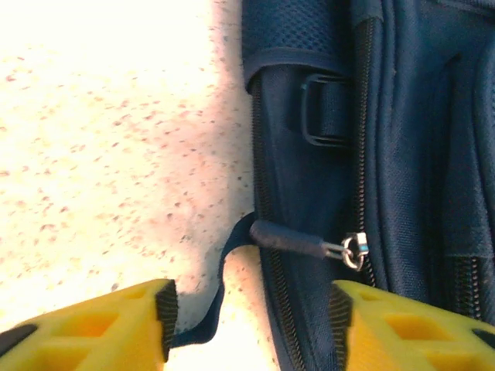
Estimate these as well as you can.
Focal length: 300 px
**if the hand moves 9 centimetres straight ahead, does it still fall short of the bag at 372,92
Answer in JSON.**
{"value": false}

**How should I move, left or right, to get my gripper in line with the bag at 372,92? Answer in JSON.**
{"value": "right"}

